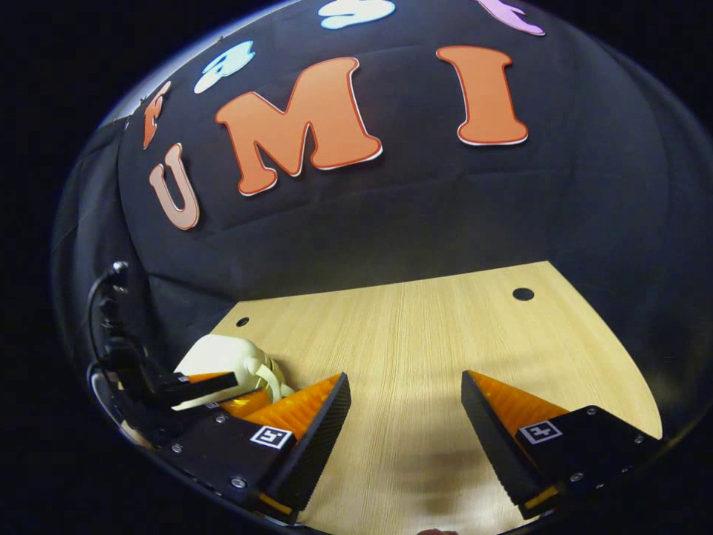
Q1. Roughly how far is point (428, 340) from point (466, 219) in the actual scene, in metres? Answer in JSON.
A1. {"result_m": 0.320}

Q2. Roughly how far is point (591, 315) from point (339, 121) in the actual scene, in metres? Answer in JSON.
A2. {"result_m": 0.716}

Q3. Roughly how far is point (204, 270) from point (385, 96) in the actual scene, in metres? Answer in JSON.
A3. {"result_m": 0.766}

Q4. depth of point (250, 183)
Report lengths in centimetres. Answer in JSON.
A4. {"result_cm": 49.6}

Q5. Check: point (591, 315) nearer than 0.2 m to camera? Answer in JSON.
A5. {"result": false}

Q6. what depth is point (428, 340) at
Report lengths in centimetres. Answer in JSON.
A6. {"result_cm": 45.8}

